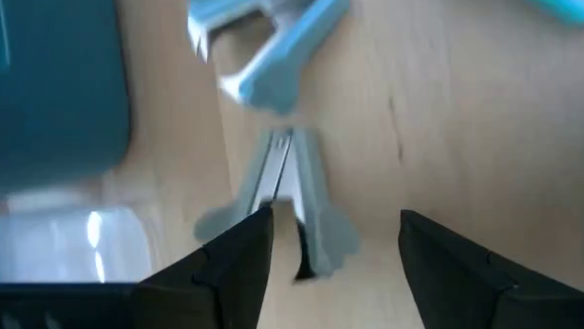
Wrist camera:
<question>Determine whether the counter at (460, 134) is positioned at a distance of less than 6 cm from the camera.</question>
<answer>No</answer>
